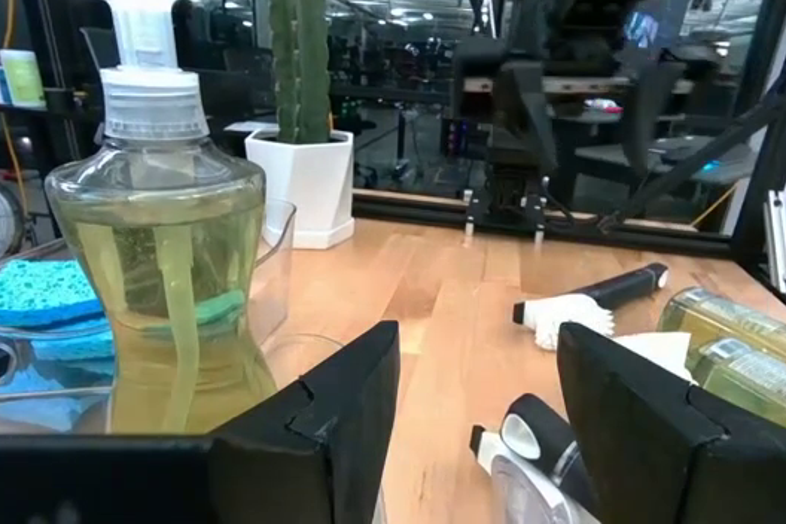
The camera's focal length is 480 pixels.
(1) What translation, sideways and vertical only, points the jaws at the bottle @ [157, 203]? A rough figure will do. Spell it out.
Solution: left nine centimetres, up two centimetres
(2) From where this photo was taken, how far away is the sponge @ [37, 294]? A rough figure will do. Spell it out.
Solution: thirty-one centimetres
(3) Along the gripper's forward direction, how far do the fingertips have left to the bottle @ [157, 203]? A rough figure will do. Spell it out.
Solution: four centimetres
